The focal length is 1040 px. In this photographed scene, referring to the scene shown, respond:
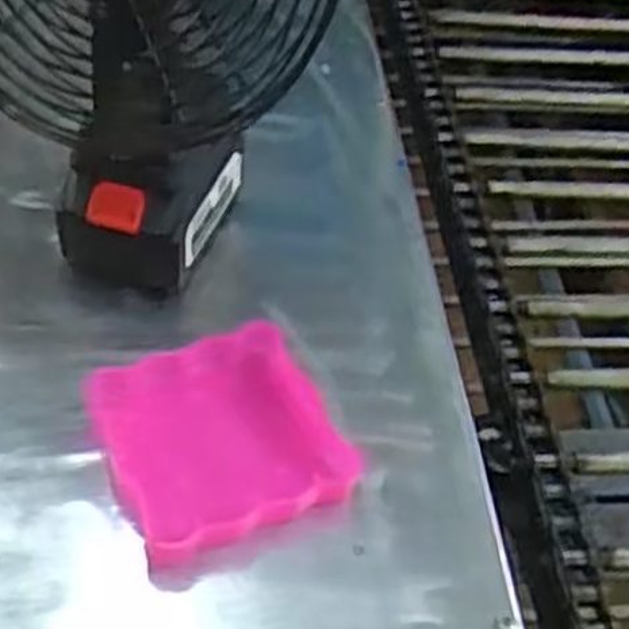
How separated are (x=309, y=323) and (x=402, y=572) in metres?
0.153

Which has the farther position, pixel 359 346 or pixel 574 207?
pixel 574 207

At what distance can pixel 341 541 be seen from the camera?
48.3 centimetres

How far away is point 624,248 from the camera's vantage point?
0.682 metres

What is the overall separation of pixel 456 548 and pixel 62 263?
26.8 centimetres

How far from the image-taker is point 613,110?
2.617ft

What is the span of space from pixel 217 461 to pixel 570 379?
216 millimetres

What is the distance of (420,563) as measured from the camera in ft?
1.584

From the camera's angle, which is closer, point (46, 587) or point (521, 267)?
point (46, 587)

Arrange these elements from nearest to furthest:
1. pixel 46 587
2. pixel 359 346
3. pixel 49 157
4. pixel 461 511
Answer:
pixel 46 587 < pixel 461 511 < pixel 359 346 < pixel 49 157

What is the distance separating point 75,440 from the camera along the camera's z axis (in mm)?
508

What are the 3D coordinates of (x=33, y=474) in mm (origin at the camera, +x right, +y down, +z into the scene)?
(-134, 76, 493)

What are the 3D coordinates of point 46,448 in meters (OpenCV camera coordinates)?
(-0.130, 0.065, 0.504)

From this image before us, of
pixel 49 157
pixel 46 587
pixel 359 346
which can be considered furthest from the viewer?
pixel 49 157

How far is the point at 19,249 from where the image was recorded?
1.964ft

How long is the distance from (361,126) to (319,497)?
309mm

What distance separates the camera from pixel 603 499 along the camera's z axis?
24.44 inches

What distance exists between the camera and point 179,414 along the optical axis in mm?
523

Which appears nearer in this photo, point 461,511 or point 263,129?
point 461,511

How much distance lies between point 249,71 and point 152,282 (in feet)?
0.470

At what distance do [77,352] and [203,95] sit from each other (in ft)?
0.499

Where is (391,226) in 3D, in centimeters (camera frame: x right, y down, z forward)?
(4.7, -5.4, 63.0)

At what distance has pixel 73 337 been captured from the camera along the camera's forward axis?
1.822 feet
